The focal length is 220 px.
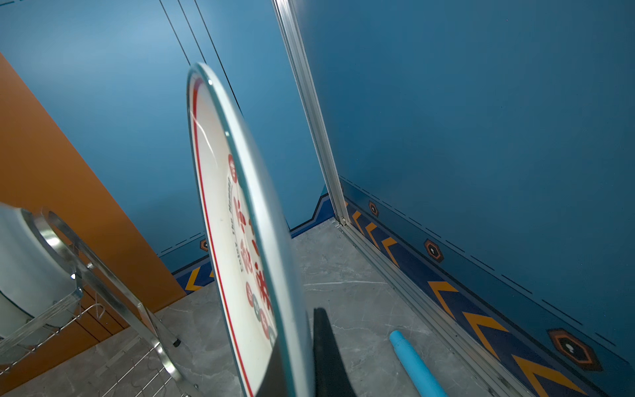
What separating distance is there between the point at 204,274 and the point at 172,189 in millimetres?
288

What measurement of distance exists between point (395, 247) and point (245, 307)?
1.618ft

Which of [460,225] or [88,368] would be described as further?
[88,368]

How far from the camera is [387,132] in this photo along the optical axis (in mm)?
425

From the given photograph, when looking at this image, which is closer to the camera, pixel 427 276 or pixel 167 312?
pixel 427 276

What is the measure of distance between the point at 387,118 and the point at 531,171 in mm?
224

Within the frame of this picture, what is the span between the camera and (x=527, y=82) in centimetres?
20.9

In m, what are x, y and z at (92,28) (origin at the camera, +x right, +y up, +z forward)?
(-0.470, 0.333, 0.483)

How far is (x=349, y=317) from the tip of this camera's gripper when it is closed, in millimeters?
449

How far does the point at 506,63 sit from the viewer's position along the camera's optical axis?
0.713 ft

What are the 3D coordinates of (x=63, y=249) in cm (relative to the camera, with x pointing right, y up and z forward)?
(-33.5, -7.3, 30.2)

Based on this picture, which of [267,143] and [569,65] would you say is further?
[267,143]

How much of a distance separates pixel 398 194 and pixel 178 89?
1.932 ft

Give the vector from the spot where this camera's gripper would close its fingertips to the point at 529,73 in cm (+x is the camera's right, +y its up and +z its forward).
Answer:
(20.3, 15.2, 11.0)

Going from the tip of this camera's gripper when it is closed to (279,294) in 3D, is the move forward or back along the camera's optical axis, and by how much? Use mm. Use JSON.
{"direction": "back", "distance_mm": 32}

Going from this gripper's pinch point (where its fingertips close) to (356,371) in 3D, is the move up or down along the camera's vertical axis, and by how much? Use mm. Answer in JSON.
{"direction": "down", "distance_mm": 249}

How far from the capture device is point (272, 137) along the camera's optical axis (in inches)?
27.08

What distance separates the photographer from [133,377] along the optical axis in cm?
53.2

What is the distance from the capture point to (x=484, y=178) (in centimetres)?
28.5

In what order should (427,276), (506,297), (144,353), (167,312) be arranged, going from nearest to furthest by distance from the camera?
(506,297), (427,276), (144,353), (167,312)

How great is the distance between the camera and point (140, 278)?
0.68 meters

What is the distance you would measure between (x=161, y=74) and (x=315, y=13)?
394 millimetres

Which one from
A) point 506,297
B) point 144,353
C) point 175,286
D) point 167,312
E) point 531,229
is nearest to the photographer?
point 531,229

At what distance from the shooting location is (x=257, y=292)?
0.14 metres

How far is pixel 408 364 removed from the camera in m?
0.36

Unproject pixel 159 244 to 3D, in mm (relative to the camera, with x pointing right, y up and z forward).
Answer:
(-451, -147, 671)

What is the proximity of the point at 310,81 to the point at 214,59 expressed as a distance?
0.846 ft
